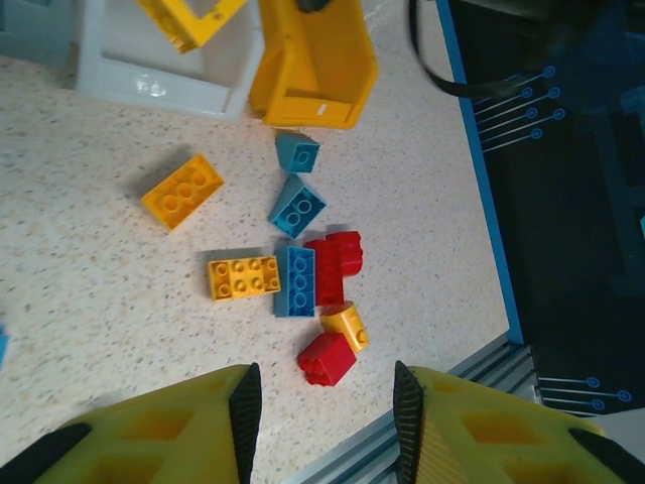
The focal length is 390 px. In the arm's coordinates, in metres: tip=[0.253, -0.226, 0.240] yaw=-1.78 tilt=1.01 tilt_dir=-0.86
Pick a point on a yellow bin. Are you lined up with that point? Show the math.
Yellow bin: at (312, 71)
Going straight down, the gripper lands at: (89, 359)
Offset right in the image ≈ 0.180 m
Offset up in the image ≈ 0.313 m
Image right, in the arm's axes = (cos(yaw), sin(yaw)) = (cos(-1.78), sin(-1.78)) = (-0.208, -0.978)
Image up, in the arm's axes = (-sin(yaw), cos(yaw)) = (0.978, -0.208)
Move = offset right × image right + offset up × image up = 0.180 × (-0.208, -0.978) + 0.313 × (0.978, -0.208) = (0.269, -0.241) m
Goal = tip + move = (0.253, -0.226) + (0.269, -0.241) = (0.522, -0.467) m
Distance to move = √(0.269² + (-0.241)²) = 0.361 m
Lined up (within 0.02 m)? 0.361 ≥ 0.02, so no
